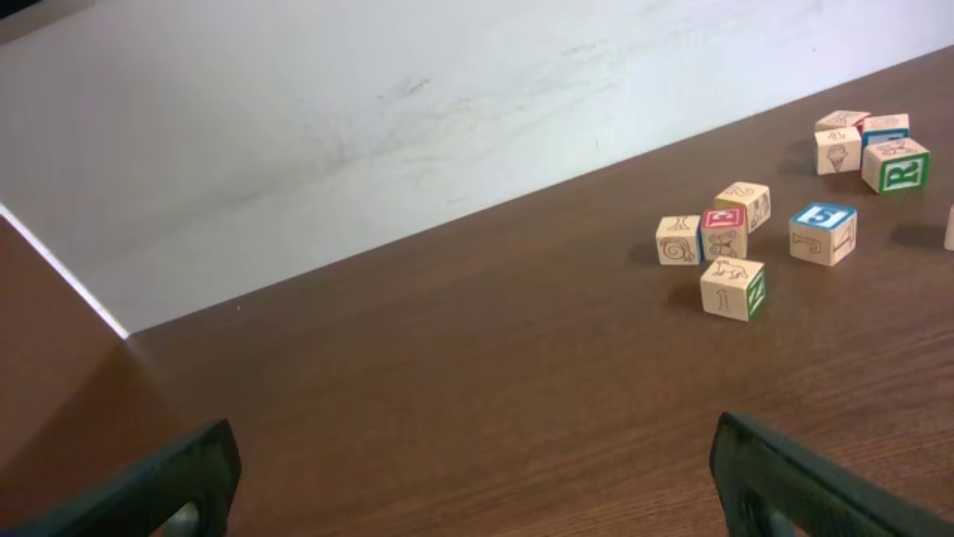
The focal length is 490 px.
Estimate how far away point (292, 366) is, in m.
0.471
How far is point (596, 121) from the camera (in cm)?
58.0
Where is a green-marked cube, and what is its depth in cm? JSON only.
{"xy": [731, 288], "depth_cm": 31.3}
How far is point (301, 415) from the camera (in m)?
0.401
